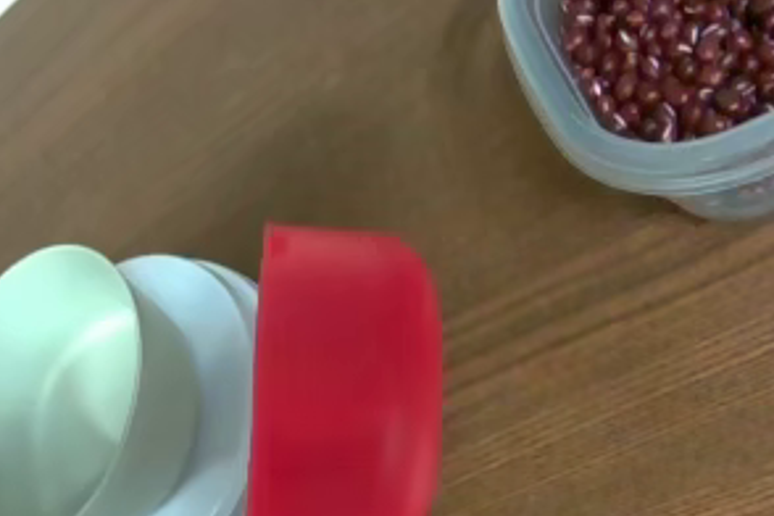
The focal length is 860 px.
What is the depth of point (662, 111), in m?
0.233
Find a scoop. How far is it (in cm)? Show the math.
Location: (346, 383)
Endpoints: (252, 430), (438, 443)
Size in pixels = √((438 - 252)² + (443 - 430)²) = 186 px
Physical size ≈ 2.2 cm
Distance = focal length · physical size / size in pixels = 860 · 2.2 / 186 = 10.2 cm
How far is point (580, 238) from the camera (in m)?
0.298
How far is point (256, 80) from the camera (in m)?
0.422
